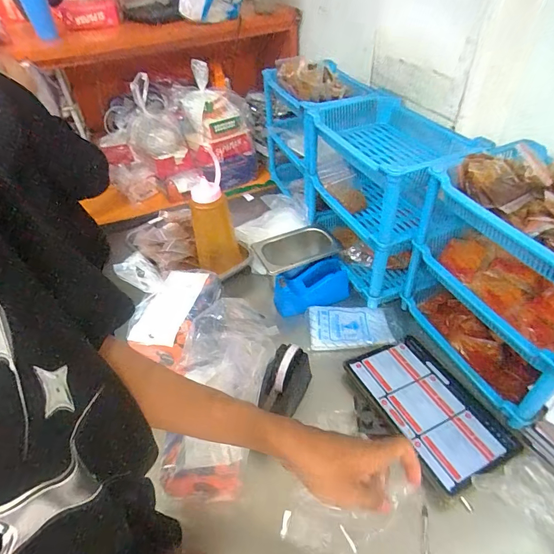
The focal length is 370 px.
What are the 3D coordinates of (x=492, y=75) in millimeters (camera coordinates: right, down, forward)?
(341, -319, 598)

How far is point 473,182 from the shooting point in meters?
0.55

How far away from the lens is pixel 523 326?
557 mm

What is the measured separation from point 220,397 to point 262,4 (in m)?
1.20

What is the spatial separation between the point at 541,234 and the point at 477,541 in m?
0.41

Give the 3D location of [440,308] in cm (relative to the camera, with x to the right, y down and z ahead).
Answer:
(30.6, 6.0, 70.2)

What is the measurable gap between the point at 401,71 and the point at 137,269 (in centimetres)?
62.3

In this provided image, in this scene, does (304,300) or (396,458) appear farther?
(304,300)

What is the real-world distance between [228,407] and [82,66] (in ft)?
4.19

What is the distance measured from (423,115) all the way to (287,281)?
1.299 feet

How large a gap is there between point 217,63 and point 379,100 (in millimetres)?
810

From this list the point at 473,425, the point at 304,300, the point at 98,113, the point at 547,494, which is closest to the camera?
the point at 547,494

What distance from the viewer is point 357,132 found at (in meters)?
0.75

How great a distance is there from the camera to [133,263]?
598 millimetres

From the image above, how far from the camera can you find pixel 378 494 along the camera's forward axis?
35.5 centimetres

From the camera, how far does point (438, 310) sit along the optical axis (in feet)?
2.31

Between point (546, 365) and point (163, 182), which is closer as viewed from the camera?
point (546, 365)

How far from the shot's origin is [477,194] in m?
0.54

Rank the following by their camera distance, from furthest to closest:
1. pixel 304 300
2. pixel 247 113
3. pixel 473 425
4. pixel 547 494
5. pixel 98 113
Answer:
pixel 98 113 > pixel 247 113 > pixel 304 300 > pixel 473 425 > pixel 547 494

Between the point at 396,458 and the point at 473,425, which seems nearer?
the point at 396,458

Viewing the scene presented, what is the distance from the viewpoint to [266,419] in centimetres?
34.4

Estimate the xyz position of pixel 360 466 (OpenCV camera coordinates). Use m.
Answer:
(0.076, 0.171, 0.336)

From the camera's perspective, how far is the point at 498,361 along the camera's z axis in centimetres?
64.9
